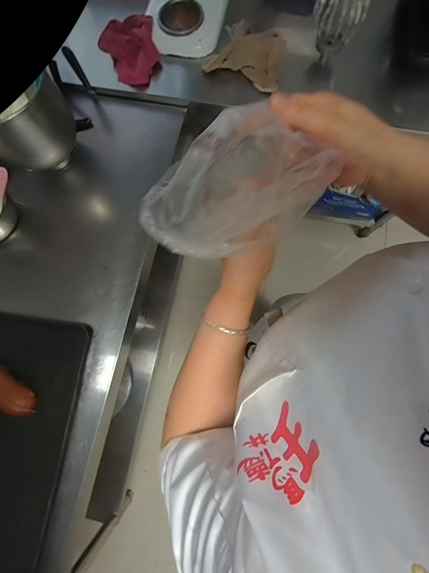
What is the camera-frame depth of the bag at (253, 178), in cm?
23.3
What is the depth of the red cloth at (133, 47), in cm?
76.3
